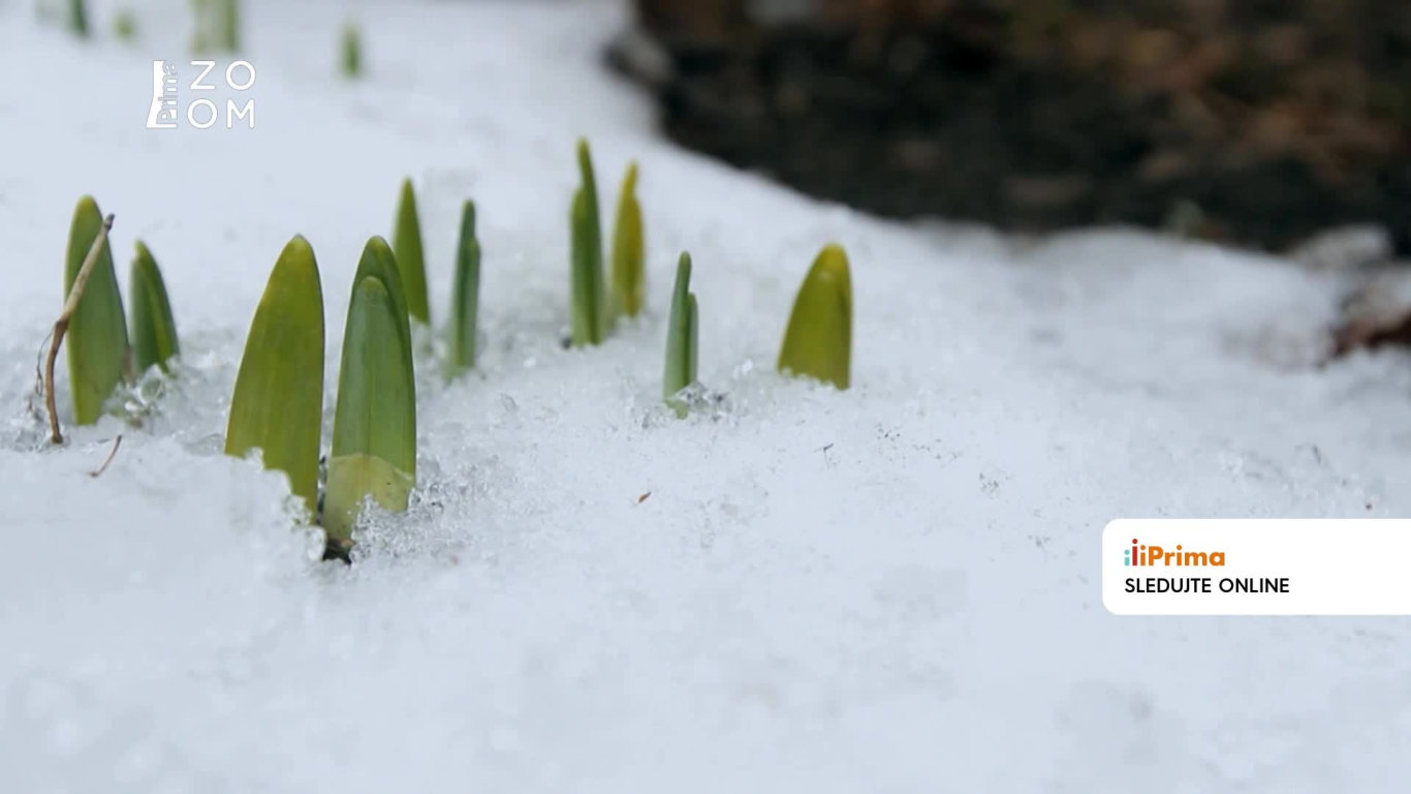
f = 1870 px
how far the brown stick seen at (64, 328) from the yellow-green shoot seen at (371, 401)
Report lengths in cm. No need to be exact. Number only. 6
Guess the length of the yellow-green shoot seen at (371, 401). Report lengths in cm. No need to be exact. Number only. 6
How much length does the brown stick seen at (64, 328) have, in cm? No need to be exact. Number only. 5
